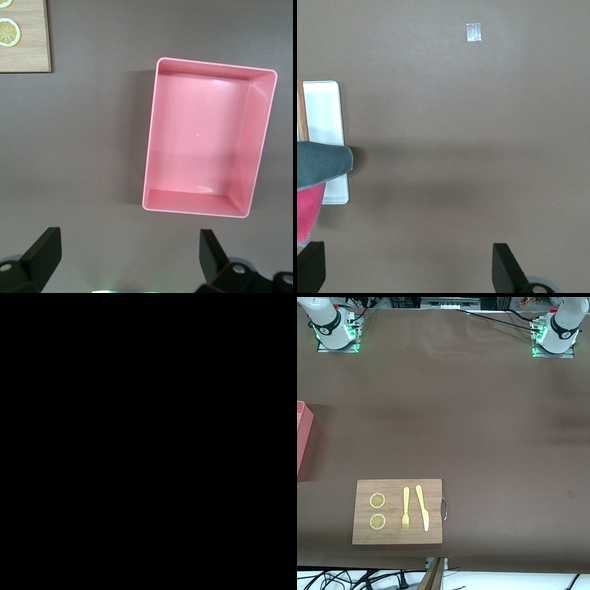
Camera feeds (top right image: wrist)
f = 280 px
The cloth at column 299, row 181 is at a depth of 437mm.
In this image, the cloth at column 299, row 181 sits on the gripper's left.
